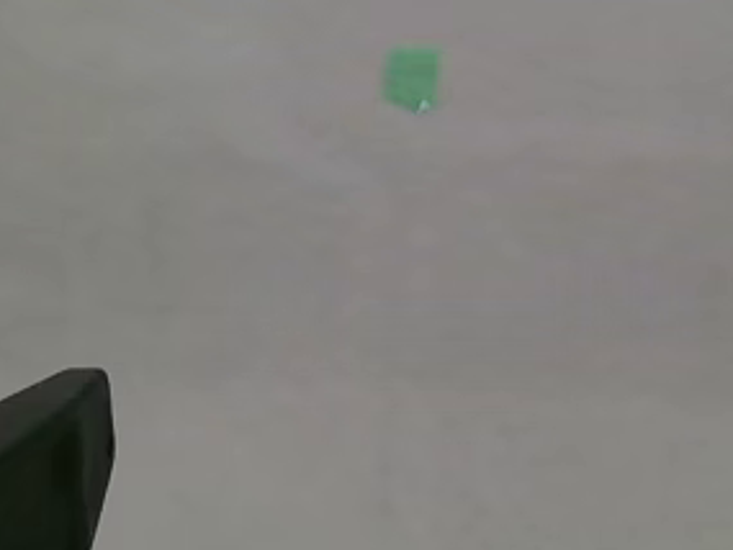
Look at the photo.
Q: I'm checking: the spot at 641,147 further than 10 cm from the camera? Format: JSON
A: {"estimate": true}
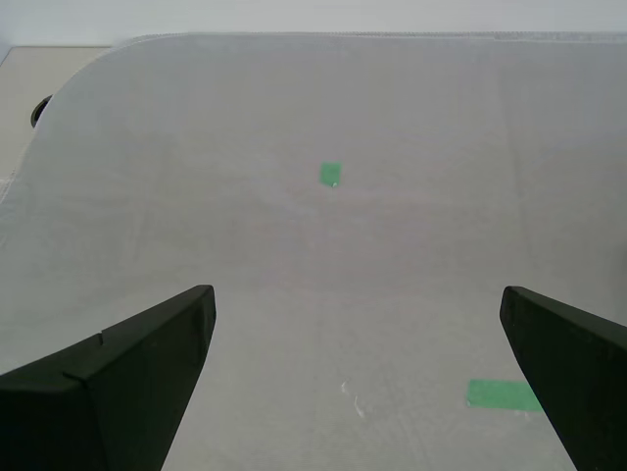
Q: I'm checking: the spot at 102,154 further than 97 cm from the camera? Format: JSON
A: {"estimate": false}
